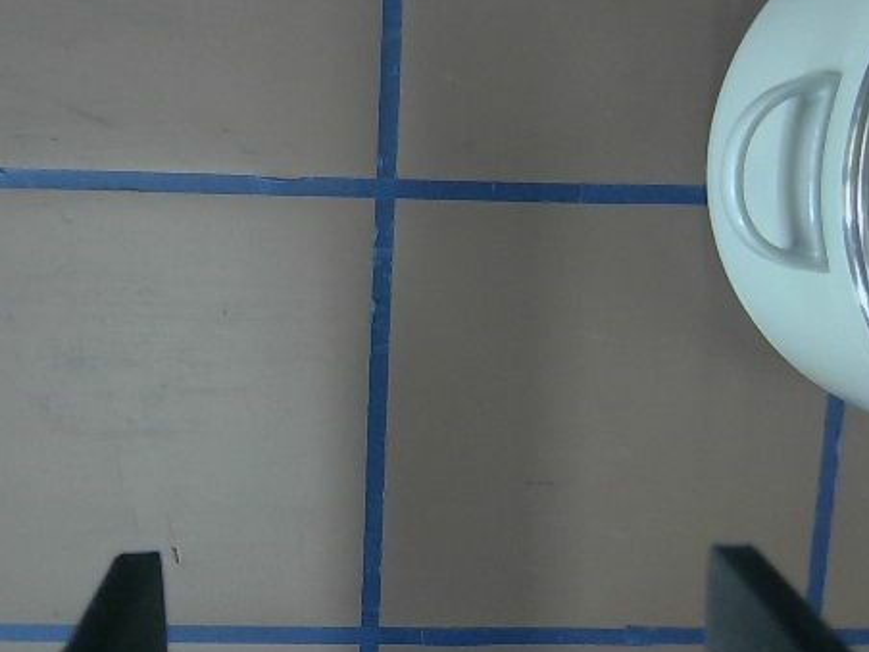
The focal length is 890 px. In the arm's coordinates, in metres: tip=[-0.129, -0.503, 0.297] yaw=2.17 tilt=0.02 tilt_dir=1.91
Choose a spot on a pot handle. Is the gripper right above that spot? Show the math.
Pot handle: pixel (818, 87)
Going straight down, the gripper lands at: (370, 298)
Offset right in the picture ≈ 0.160 m
Offset up in the picture ≈ 0.096 m
Picture right, in the arm's axes = (cos(yaw), sin(yaw)) = (cos(2.17), sin(2.17)) = (-0.564, 0.826)
Picture up, in the arm's axes = (-sin(yaw), cos(yaw)) = (-0.826, -0.564)
Move = offset right × picture right + offset up × picture up = 0.160 × (-0.564, 0.826) + 0.096 × (-0.826, -0.564) = (-0.170, 0.078) m
Target = tip + move = (-0.129, -0.503) + (-0.170, 0.078) = (-0.299, -0.425) m
Distance to move = √((-0.170)² + 0.078²) = 0.187 m
Lined up (within 0.02 m)? 0.187 ≥ 0.02, so no
